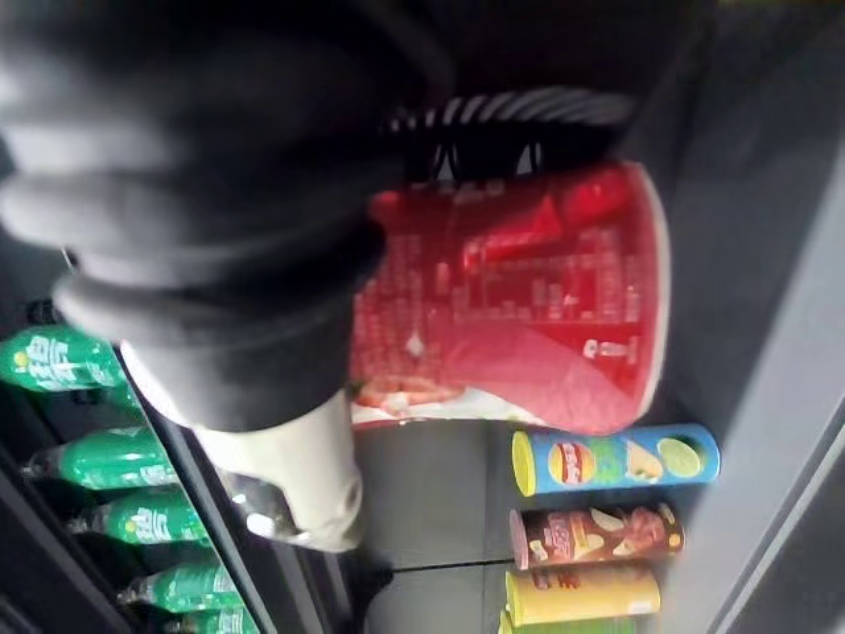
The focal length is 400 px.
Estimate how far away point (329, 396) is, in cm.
8.2
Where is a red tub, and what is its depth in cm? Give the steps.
Position in the image: (527, 289)
Edge pixels: (503, 398), (523, 178)
Apparent size = sqrt((523 - 503)**2 + (398 - 178)**2) = 221 px
Physical size ~ 4.6 cm
Depth = focal length * physical size / apparent size = 400 * 4.6 / 221 = 8.3 cm
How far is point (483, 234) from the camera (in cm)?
7.9
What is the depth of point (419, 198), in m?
0.08
